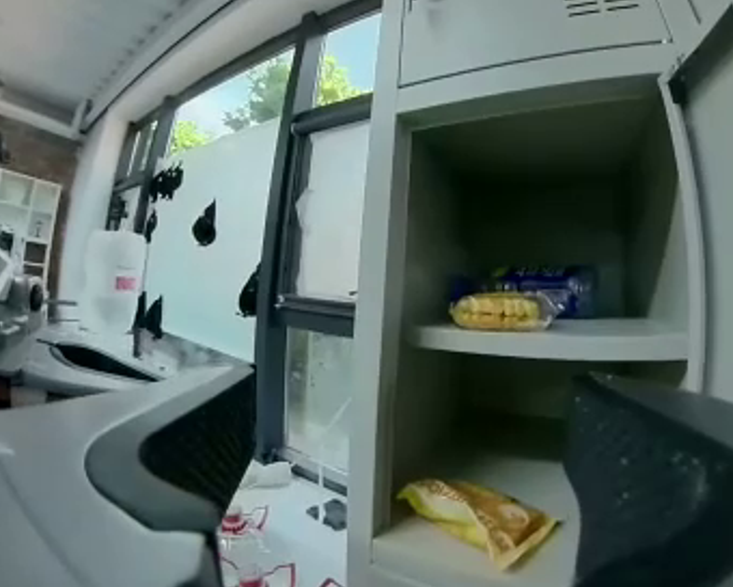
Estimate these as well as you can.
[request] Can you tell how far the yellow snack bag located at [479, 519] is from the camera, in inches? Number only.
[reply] 10.9
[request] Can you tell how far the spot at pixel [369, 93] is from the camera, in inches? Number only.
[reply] 43.9
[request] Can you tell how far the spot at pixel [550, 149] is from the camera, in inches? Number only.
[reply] 14.4
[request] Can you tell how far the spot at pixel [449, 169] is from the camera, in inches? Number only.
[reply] 19.2
